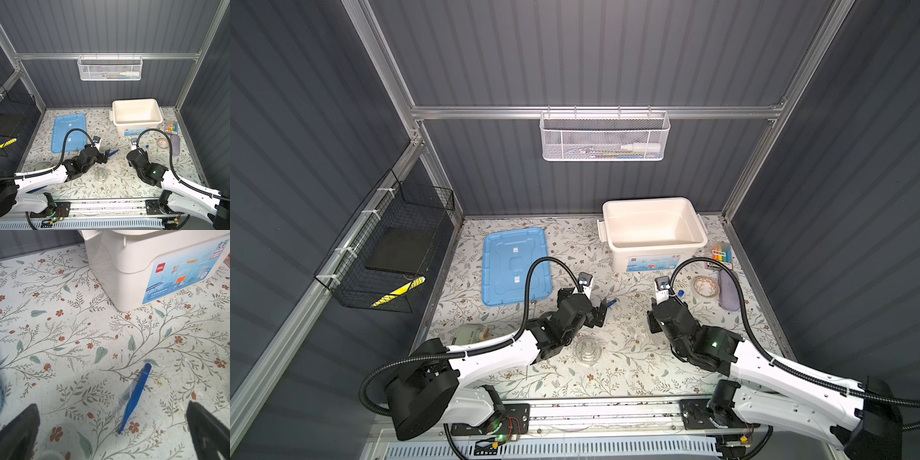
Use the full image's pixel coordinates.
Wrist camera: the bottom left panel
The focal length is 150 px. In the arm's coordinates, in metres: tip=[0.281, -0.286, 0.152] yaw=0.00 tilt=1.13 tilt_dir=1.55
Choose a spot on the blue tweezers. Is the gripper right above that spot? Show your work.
Blue tweezers: at (136, 396)
Going straight down, the gripper lands at: (109, 434)
Gap right in the image: about 0.038 m
Gap up in the image: about 0.040 m
Image right, in the arm's axes = (cos(yaw), sin(yaw)) = (cos(0.00), sin(0.00)) = (1.000, 0.000)
Image up, in the arm's axes = (-sin(yaw), cos(yaw)) = (0.000, 1.000)
Move = gap right * image right + gap up * image up = 0.038 * (1.000, 0.000) + 0.040 * (0.000, 1.000) = (0.038, 0.040) m
New position = tip + move = (0.281, -0.286) + (0.038, 0.040) = (0.319, -0.246) m
Distance to move = sqrt(0.038^2 + 0.040^2) = 0.055 m
Lined up (within 0.02 m)? 0.055 >= 0.02, so no
